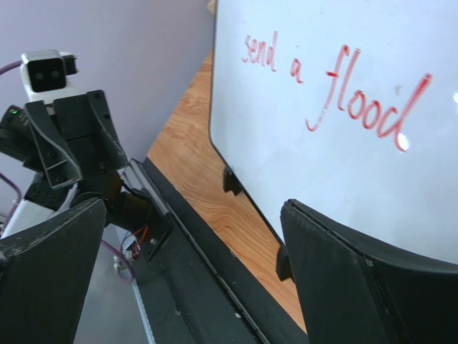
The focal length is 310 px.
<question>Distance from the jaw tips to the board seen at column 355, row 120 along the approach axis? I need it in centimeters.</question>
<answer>I'd say 5.4 centimeters.</answer>
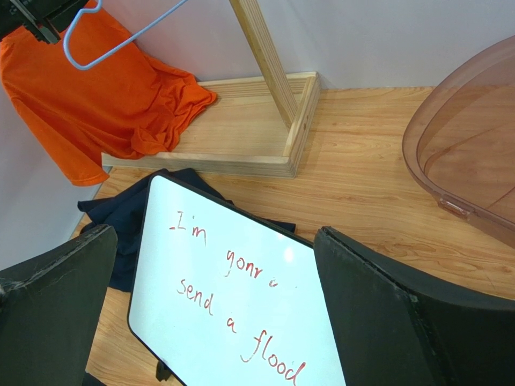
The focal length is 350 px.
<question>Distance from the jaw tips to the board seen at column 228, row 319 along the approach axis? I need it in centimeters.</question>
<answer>I'd say 7.9 centimeters.</answer>
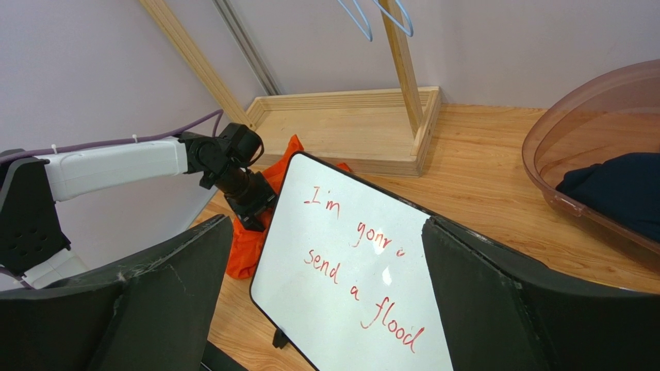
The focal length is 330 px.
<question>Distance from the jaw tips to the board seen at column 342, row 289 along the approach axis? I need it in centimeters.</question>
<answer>I'd say 10.9 centimeters.</answer>
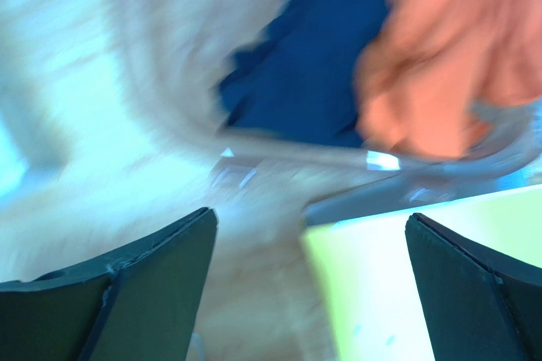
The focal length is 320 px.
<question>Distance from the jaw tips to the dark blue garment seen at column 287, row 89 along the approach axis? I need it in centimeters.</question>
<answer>I'd say 14.0 centimeters.</answer>
